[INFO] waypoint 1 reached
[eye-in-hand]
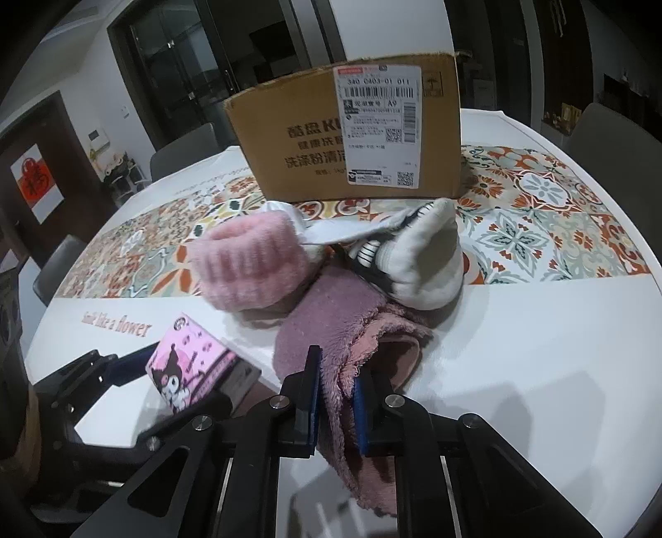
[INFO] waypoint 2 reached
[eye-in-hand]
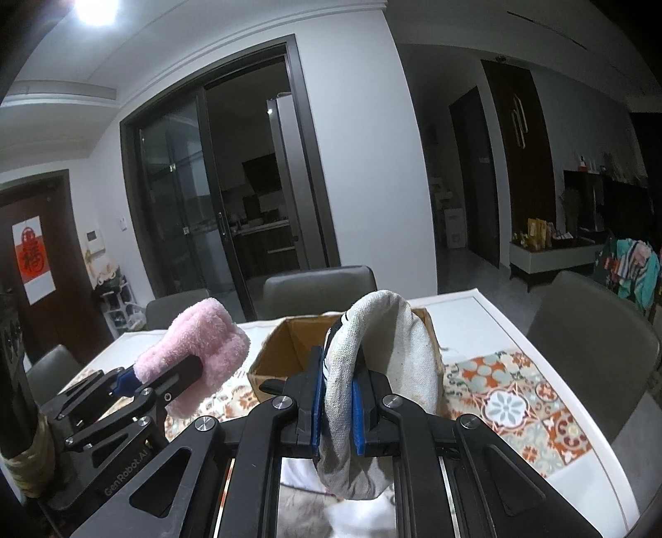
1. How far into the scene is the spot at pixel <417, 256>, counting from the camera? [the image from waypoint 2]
1.480 m.
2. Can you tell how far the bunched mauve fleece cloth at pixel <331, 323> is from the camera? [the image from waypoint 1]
0.130 m.
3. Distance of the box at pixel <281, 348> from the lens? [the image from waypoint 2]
0.389 m.
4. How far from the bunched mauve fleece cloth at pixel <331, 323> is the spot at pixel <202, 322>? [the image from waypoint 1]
0.141 m.
